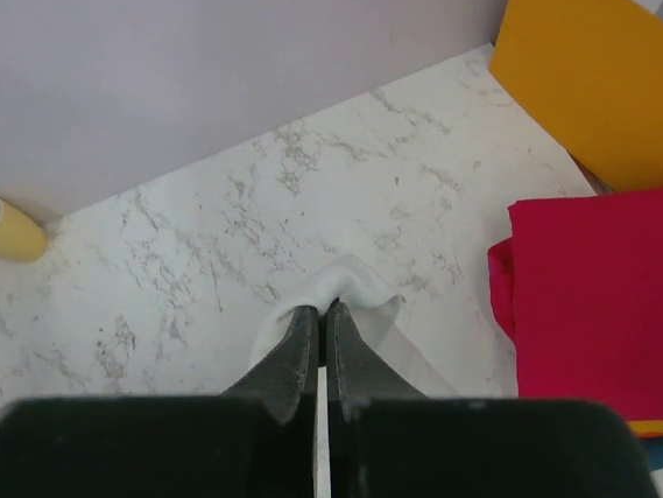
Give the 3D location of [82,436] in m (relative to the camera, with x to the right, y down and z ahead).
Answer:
(-0.018, 0.013, 0.032)

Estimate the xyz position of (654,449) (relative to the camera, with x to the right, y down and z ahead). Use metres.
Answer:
(0.308, 0.191, 0.431)

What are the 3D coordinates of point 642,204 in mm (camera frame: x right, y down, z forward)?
(310, -44, 450)

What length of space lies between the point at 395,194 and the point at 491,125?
172mm

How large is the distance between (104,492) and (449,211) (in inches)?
23.97

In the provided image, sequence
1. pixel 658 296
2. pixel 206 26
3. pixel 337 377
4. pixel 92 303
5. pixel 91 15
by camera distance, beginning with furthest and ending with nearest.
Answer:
pixel 92 303
pixel 206 26
pixel 91 15
pixel 658 296
pixel 337 377

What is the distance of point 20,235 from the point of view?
692 mm

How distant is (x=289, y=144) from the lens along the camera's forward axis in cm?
71.8

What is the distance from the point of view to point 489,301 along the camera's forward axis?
55.0 centimetres

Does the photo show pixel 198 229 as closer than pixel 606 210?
No

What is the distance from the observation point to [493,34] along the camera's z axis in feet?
2.300

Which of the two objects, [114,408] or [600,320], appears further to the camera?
[600,320]

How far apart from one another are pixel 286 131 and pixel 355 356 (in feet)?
2.206

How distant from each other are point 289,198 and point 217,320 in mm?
203

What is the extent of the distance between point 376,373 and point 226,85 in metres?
0.627

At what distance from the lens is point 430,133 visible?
0.666 m

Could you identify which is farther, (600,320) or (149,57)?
(149,57)

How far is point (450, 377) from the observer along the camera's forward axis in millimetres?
526

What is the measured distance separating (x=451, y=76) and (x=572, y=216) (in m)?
0.332

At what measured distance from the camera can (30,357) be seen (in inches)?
26.26

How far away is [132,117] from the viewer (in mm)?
637

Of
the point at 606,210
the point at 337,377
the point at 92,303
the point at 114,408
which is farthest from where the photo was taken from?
the point at 92,303

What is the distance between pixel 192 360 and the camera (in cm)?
60.6
